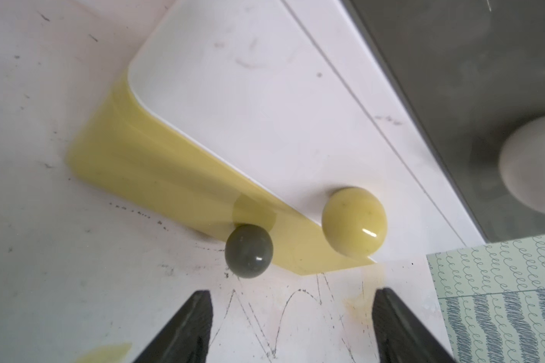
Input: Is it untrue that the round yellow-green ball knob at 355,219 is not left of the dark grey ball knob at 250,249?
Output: No.
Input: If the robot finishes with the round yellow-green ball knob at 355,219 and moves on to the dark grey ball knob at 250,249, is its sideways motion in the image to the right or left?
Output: Left.
